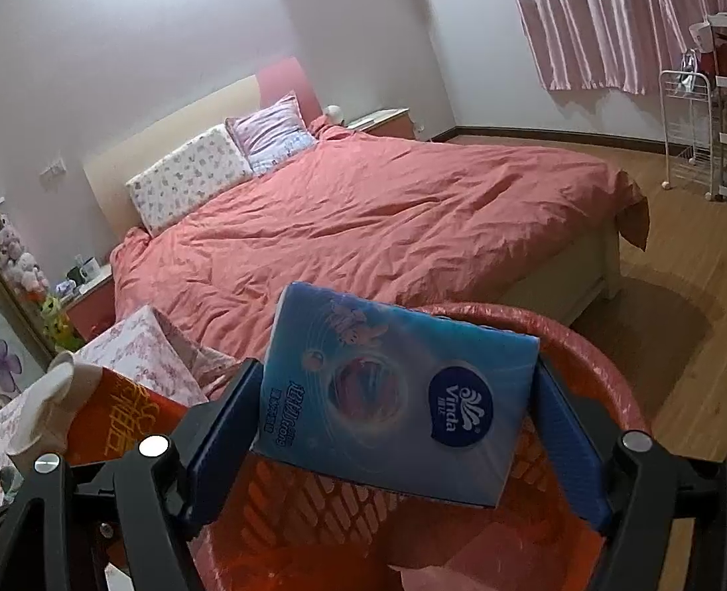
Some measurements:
Q: From the camera, how far is the spot at pixel (x=519, y=83) in mm?
A: 2314 millimetres
Q: Quick one: depth of the red trash basket located at (x=611, y=388) in mm?
A: 188 millimetres
Q: From where the camera is, is the spot at pixel (x=696, y=72) the more distant one compared to the blue Vinda tissue pack located at (x=399, y=388)? True or false?
A: true
